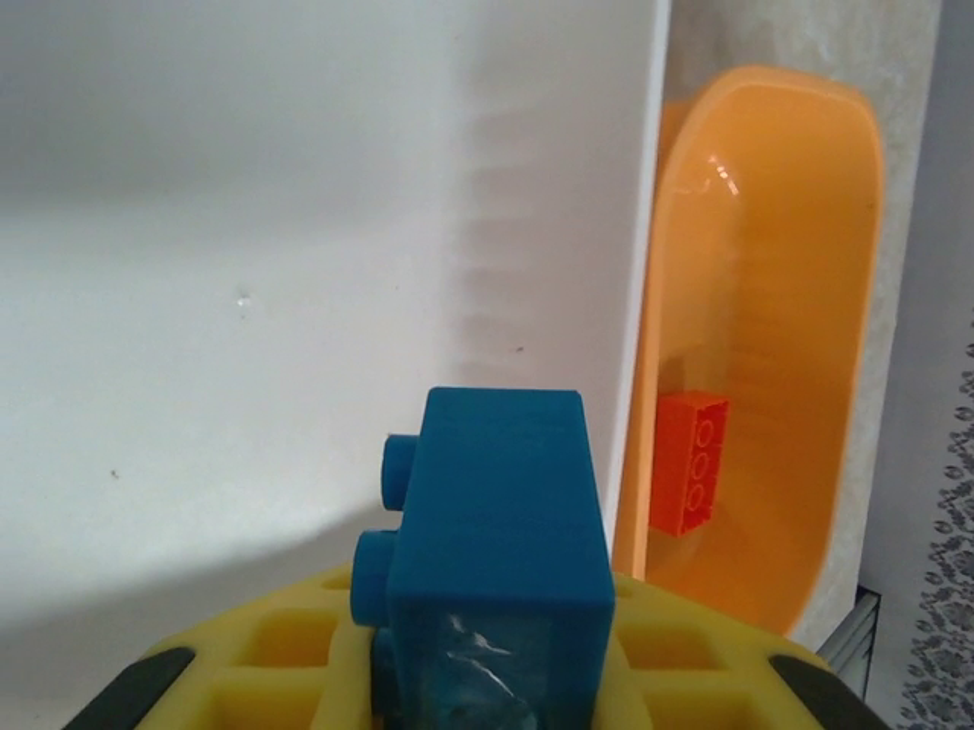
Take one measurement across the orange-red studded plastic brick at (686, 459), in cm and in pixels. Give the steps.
Physical size ≈ 6.9 cm
Edge pixels: (678, 536), (694, 391)
Size in pixels = sqrt((694 - 678)^2 + (536 - 391)^2) = 146 px
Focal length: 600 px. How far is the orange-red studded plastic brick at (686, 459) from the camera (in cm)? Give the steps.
Depth = focal length * physical size / size in pixels = 600 * 6.9 / 146 = 28.4 cm
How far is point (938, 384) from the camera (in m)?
0.536
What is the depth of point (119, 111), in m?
0.128
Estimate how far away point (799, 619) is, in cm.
29.0
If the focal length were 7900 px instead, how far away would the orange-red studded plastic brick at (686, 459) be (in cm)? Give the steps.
Depth = focal length * physical size / size in pixels = 7900 * 6.9 / 146 = 373.4 cm
